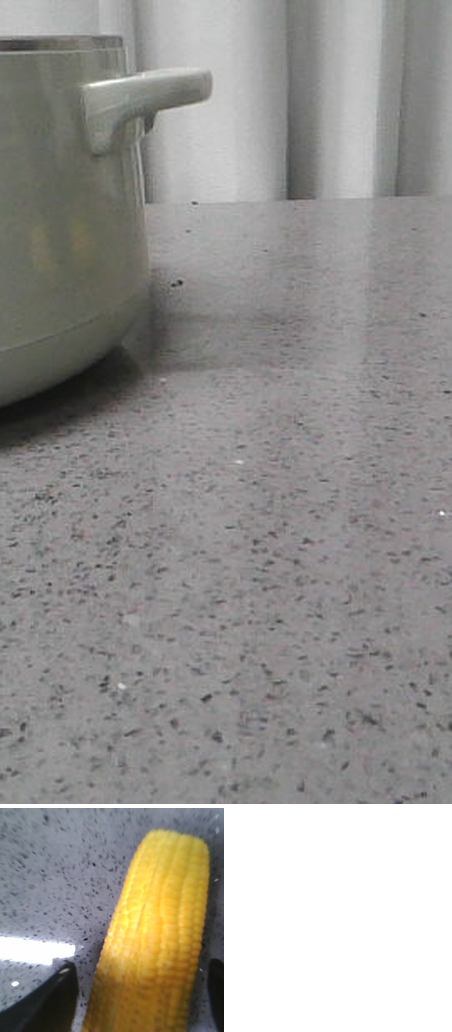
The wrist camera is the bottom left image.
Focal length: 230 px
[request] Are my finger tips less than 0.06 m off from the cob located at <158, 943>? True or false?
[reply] true
